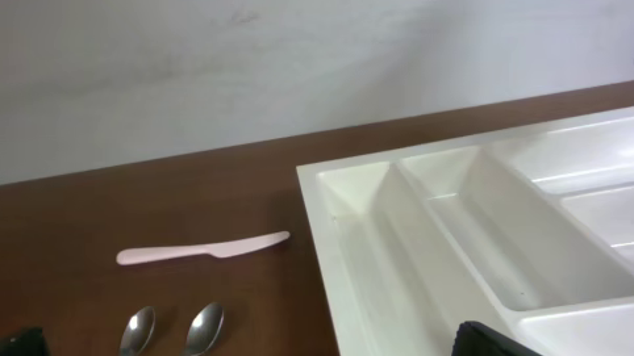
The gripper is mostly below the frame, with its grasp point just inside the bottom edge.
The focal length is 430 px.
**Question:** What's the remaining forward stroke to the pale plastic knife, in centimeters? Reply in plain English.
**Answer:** That'd be 27.6 cm.

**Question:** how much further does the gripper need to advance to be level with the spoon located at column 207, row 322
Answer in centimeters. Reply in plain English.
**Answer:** Something like 17.1 cm.

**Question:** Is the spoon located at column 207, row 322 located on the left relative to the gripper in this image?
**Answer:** Yes

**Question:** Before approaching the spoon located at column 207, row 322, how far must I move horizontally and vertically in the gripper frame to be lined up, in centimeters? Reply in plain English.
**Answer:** The gripper should go 3.4 cm left and 15.0 cm down.

